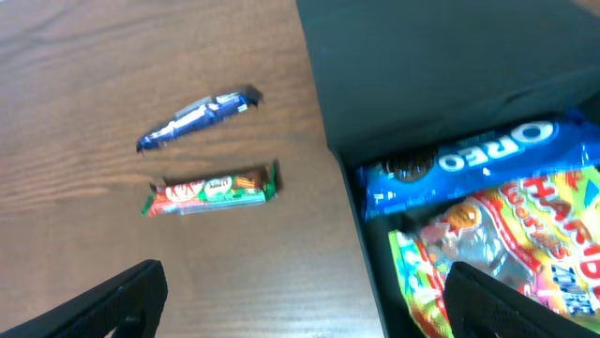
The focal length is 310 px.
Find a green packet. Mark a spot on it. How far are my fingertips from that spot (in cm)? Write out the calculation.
Where the fingertips would meet: at (299, 277), depth ≈ 9.5 cm
Green packet: at (245, 187), depth ≈ 28.3 cm
Forward = object depth − fingertip depth = 28.3 − 9.5 = 18.8 cm
Right of the fingertips ≈ -5.2 cm
Down from the fingertips ≈ -1.8 cm
Straight-line distance = √(forward² + right² + down²) = √(18.8² + (-5.2)² + (-1.8)²) = 19.6 cm
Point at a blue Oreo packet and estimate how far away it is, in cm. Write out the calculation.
Position in the image: (545, 146)
Edges: (473, 137), (485, 187)
Span in pixels = √((485 − 473)² + (187 − 137)²) = 51 px
Real span ≈ 3.9 cm
Depth = focal length × real span ÷ span in pixels = 310 × 3.9 ÷ 51 = 23.7 cm
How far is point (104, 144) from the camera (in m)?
0.364
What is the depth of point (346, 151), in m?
0.220
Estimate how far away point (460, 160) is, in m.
0.225
